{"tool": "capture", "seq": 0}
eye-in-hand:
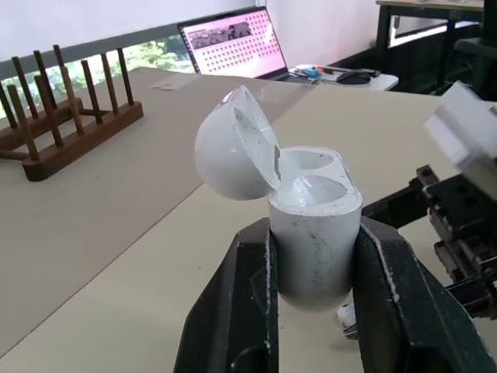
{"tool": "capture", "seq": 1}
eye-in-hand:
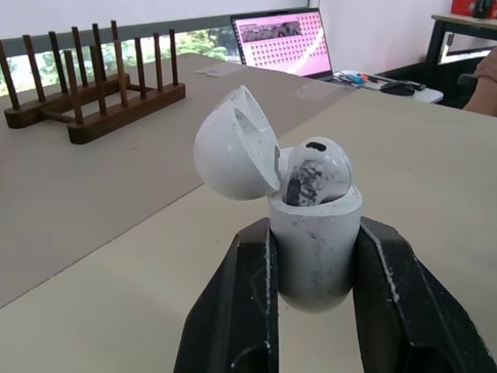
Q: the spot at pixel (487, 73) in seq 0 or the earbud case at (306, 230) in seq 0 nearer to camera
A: The earbud case at (306, 230) in seq 0.
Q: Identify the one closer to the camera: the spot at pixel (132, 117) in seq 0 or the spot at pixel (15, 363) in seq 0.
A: The spot at pixel (15, 363) in seq 0.
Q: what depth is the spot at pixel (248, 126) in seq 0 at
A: 8.8 cm.
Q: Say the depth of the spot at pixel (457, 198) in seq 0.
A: 20.3 cm.
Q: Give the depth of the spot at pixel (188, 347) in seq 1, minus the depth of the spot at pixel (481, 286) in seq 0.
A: -11.7 cm.
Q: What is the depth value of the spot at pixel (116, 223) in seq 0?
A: 34.6 cm.
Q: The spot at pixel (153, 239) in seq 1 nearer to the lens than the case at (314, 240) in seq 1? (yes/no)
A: No.
